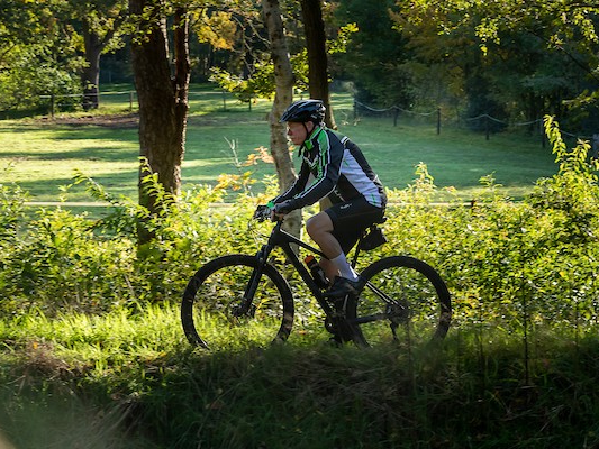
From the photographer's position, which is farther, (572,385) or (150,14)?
(150,14)

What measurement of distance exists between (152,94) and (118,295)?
796 centimetres

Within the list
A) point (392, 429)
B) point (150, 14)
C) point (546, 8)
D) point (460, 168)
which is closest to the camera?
point (392, 429)

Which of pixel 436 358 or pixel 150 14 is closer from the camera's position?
pixel 436 358

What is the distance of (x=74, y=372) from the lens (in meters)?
11.5

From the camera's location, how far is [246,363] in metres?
11.1

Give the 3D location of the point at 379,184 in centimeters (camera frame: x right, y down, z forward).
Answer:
(55, -28, 1256)

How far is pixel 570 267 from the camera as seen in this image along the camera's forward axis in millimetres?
16440

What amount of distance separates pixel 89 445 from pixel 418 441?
1.91 metres

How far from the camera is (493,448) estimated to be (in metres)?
10.4

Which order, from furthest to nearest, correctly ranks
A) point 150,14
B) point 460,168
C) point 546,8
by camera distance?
point 460,168 → point 150,14 → point 546,8

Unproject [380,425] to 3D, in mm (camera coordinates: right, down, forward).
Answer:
(463, 1155, 10375)

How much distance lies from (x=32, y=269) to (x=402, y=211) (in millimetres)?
5788

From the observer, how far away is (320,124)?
12148 mm

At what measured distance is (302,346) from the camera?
1176 cm

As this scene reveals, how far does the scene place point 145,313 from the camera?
47.3 ft

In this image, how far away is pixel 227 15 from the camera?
26951mm

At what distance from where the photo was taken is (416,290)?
509 inches

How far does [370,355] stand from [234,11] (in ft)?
39.4

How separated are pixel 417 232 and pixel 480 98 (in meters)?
57.4

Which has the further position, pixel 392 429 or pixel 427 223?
pixel 427 223

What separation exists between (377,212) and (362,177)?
27 cm

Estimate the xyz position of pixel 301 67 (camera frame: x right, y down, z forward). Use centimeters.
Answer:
(3, -210, 2431)
